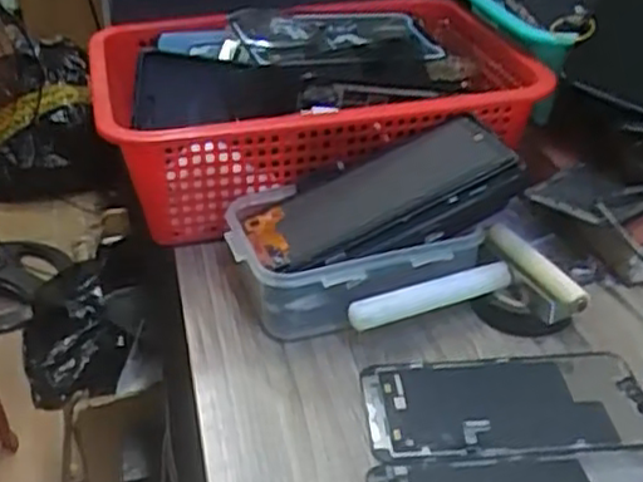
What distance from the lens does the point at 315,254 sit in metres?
0.454

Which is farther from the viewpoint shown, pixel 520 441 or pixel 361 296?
pixel 361 296

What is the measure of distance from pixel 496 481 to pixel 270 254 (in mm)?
169

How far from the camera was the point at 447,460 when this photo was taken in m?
0.398

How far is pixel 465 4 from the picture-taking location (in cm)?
66.4

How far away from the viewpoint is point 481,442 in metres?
0.403

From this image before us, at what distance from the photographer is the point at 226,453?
41.0cm

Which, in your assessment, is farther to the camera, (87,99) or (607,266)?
(87,99)

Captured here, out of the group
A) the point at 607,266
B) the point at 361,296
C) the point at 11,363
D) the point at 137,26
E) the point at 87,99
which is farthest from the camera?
the point at 87,99

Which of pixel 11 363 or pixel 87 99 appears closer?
pixel 11 363

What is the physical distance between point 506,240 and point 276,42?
21.1cm

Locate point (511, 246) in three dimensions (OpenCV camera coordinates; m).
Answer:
(0.111, 0.003, 0.493)

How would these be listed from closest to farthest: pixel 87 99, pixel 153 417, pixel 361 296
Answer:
pixel 361 296 < pixel 153 417 < pixel 87 99

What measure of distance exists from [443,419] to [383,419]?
1.17 inches

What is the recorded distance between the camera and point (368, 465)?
0.397 m

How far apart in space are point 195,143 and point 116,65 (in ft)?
0.623

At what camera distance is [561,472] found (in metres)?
0.390

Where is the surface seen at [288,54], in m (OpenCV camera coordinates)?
(-0.023, -0.127, 0.572)

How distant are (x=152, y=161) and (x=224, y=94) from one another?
89mm

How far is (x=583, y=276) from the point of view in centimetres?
51.7

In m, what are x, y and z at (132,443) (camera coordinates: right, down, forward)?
(-0.229, 0.245, 1.015)

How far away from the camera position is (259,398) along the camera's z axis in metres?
0.441

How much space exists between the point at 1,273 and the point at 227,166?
1.326m
